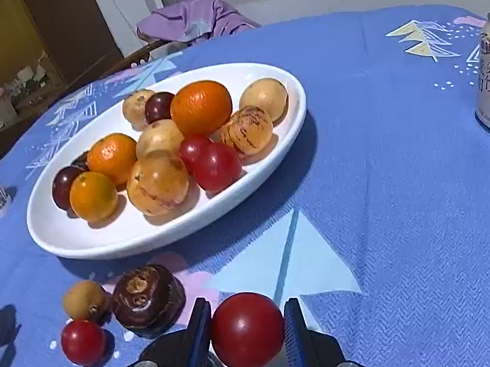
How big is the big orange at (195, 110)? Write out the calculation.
Actual span ≈ 4.4 cm
Edges: (177, 125), (226, 88)
Apparent span = √((226 - 177)² + (125 - 88)²) = 61 px
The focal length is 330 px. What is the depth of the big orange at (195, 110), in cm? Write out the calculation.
Depth = focal length × actual span / apparent span = 330 × 4.4 / 61 = 23.8 cm
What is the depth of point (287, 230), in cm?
19.4
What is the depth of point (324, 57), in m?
0.347
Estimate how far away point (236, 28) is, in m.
0.860
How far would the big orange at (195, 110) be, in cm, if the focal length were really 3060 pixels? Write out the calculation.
Depth = focal length × actual span / apparent span = 3060 × 4.4 / 61 = 220.7 cm
